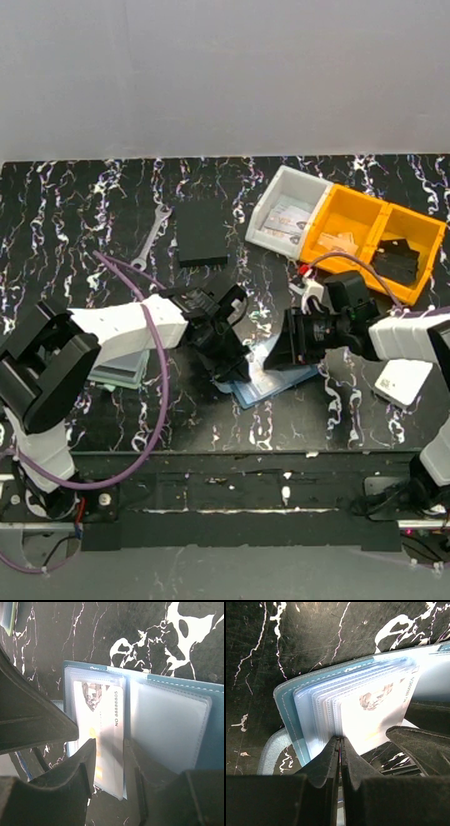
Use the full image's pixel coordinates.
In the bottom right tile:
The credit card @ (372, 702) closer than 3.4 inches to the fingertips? yes
